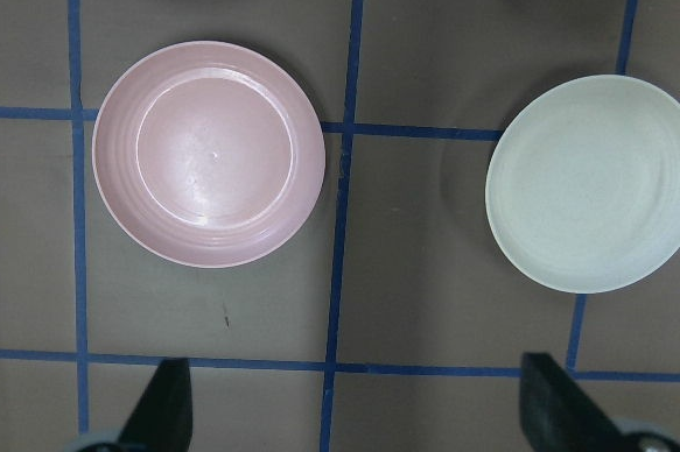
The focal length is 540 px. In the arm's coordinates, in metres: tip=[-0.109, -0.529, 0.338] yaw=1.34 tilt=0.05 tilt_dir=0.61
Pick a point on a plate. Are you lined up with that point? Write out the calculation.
Plate: pixel (582, 183)
Where the gripper would land: (313, 185)
Offset right in the image ≈ 0.251 m
Offset up in the image ≈ -0.005 m
Image right, in the arm's axes = (cos(yaw), sin(yaw)) = (cos(1.34), sin(1.34)) = (0.229, 0.973)
Image up, in the arm's axes = (-sin(yaw), cos(yaw)) = (-0.973, 0.229)
Move = offset right × image right + offset up × image up = 0.251 × (0.229, 0.973) + (-0.005) × (-0.973, 0.229) = (0.062, 0.243) m
Target = tip + move = (-0.109, -0.529) + (0.062, 0.243) = (-0.047, -0.286) m
Length of the move = √(0.062² + 0.243²) = 0.251 m
Lined up (within 0.02 m)? 0.251 ≥ 0.02, so no
